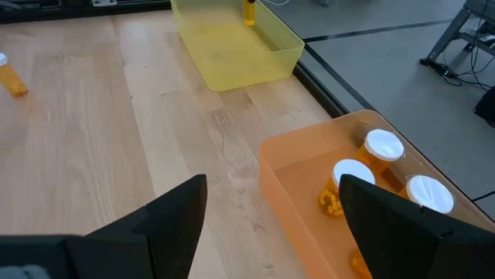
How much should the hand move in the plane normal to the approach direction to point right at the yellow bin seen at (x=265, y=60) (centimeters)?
right by 1.8 centimeters / up by 3.3 centimeters
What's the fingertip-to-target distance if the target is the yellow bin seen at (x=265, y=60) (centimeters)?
about 34.9 centimeters
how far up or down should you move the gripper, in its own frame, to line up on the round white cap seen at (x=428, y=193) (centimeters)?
down by 8.9 centimeters
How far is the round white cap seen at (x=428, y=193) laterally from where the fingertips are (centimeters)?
right by 18.0 centimeters
